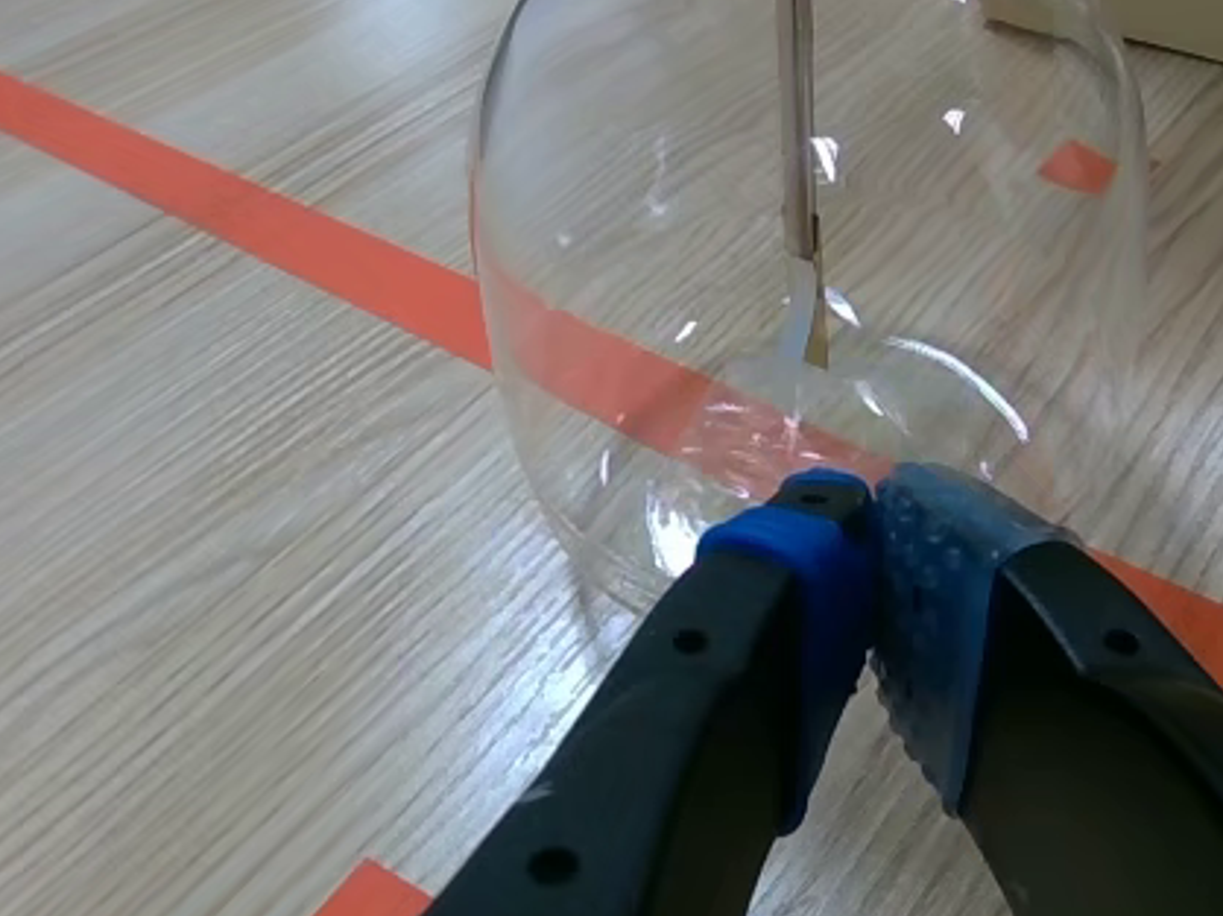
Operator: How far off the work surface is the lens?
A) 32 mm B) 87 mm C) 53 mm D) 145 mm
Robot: D
